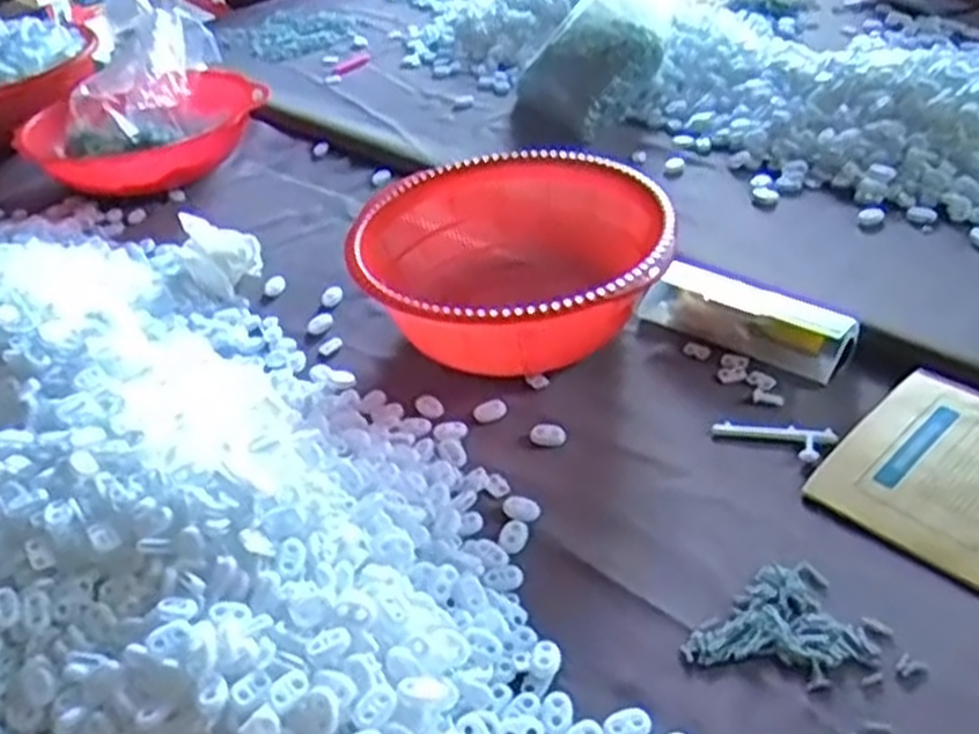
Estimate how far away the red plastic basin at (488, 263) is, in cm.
70.2
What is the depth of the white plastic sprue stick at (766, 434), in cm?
59.0
